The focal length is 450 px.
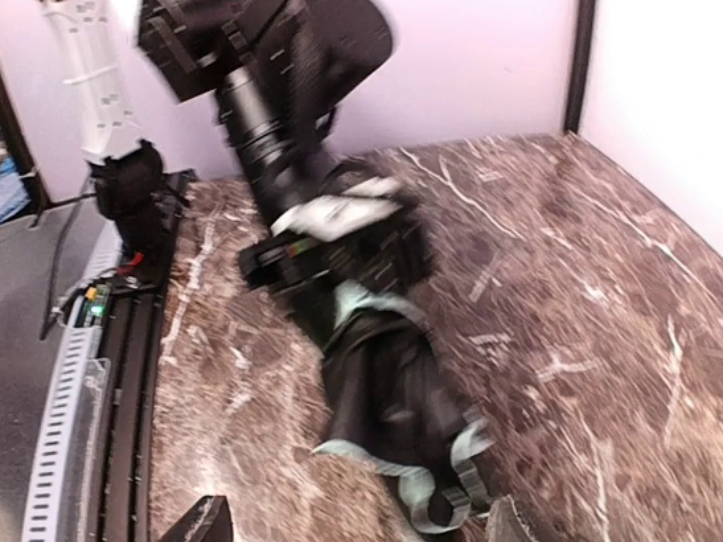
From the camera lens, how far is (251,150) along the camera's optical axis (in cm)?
24.6

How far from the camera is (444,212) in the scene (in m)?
0.58

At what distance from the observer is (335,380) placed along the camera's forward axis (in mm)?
220

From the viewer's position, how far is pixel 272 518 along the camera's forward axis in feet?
0.95

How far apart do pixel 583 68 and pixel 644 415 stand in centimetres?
67.6

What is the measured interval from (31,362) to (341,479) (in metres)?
0.37

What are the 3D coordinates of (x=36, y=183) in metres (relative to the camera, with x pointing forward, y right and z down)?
(0.635, -0.560, -0.158)

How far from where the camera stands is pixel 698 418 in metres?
0.32

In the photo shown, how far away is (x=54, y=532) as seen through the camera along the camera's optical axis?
0.27 m

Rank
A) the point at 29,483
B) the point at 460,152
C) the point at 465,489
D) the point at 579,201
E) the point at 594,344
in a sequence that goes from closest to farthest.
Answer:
the point at 465,489, the point at 29,483, the point at 594,344, the point at 579,201, the point at 460,152

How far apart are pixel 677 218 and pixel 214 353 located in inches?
25.42

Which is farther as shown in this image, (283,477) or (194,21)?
(283,477)

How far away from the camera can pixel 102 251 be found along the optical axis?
21.84 inches

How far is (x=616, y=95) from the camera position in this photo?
67.6 cm

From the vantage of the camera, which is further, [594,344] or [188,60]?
[594,344]

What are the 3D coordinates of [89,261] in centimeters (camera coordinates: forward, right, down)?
(54.2, -37.1, -1.7)

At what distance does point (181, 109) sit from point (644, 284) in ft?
2.34

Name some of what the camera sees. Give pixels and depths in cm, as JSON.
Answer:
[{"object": "umbrella", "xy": [391, 395], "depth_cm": 20.8}]
